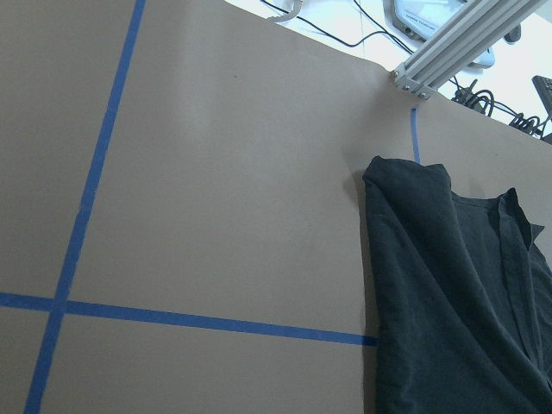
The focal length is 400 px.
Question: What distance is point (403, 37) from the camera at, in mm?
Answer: approx. 879 mm

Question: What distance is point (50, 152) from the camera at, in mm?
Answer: approx. 348 mm

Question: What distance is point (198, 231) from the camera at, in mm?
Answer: approx. 382 mm

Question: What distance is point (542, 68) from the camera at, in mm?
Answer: approx. 1158 mm

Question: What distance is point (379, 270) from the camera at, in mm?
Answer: approx. 455 mm

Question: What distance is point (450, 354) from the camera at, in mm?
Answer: approx. 451 mm

